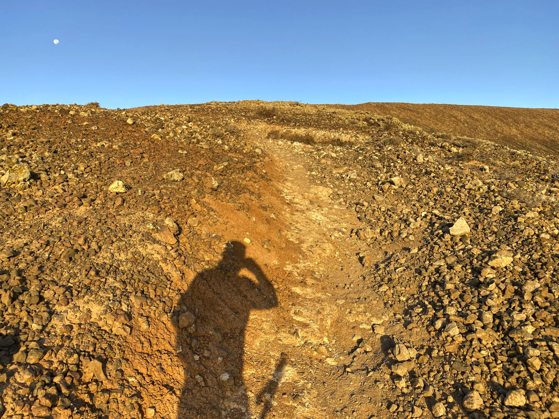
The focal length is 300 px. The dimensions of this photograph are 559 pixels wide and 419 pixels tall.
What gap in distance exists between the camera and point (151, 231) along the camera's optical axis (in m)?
4.56

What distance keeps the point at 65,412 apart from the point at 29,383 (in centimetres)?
39

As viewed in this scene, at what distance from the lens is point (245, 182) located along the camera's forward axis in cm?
696

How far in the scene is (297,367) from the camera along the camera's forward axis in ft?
12.5

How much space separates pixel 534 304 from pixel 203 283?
433 centimetres

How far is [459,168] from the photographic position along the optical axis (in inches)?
309

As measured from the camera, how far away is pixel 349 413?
10.8ft

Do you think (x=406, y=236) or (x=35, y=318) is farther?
(x=406, y=236)

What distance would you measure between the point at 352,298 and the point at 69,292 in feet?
12.7

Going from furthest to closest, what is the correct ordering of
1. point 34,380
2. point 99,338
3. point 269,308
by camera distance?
1. point 269,308
2. point 99,338
3. point 34,380

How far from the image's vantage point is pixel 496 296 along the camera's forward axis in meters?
4.03

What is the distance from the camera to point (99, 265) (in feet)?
12.3

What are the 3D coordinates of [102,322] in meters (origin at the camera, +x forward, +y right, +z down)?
(3.18, -1.85, 1.18)

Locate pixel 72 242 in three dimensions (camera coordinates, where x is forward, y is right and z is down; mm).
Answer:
(3879, -2635, 418)

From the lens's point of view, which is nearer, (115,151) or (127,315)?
(127,315)

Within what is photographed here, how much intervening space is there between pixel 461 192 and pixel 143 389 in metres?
6.88

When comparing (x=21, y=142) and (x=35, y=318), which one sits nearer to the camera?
(x=35, y=318)

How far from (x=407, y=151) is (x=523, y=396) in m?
7.53

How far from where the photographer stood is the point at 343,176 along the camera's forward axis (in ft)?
28.6

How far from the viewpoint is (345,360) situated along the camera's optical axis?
3.97m

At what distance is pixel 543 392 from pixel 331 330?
92.2 inches

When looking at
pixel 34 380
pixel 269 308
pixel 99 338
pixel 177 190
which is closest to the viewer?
pixel 34 380

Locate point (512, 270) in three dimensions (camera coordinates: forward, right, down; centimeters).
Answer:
(432, 331, 87)
